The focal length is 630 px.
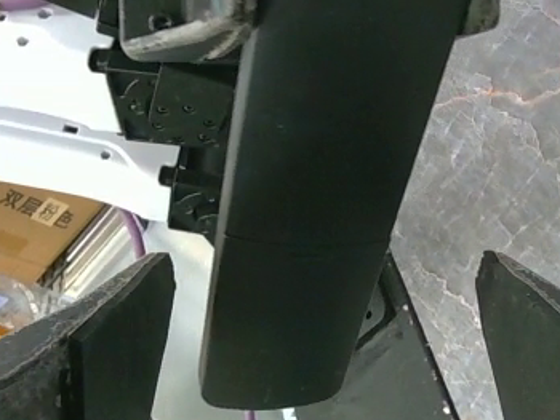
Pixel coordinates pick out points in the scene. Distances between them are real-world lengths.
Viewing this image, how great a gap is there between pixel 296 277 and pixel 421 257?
29.7 centimetres

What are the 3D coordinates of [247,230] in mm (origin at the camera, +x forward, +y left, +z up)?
(129, 7, -4)

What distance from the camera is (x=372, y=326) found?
1.399 ft

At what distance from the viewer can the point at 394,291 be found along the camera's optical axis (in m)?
0.426

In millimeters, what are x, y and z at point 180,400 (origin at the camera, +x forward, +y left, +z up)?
(572, 88, -169)

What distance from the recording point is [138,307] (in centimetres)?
12.6

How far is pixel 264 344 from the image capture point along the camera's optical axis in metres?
0.149

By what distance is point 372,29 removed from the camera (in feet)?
0.347

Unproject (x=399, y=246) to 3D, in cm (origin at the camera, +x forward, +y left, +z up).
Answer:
(44.0, -8.5, -2.6)

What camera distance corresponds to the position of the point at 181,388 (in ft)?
1.903

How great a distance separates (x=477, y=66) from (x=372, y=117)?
0.368 meters

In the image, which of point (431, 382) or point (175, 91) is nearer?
point (175, 91)

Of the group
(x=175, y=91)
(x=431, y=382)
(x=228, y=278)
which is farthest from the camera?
(x=431, y=382)

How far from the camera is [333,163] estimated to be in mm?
122

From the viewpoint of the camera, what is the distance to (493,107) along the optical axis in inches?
16.58

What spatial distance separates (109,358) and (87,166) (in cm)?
29.5

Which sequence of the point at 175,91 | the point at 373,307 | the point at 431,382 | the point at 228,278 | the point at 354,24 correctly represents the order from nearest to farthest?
the point at 354,24
the point at 228,278
the point at 175,91
the point at 431,382
the point at 373,307

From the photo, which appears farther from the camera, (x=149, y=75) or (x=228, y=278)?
(x=149, y=75)

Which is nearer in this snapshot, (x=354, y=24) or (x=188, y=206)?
(x=354, y=24)

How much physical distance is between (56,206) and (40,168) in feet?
1.779

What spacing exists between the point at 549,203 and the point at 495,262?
9.88 inches

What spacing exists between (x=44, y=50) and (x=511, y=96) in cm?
29.1

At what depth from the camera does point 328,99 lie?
113 millimetres
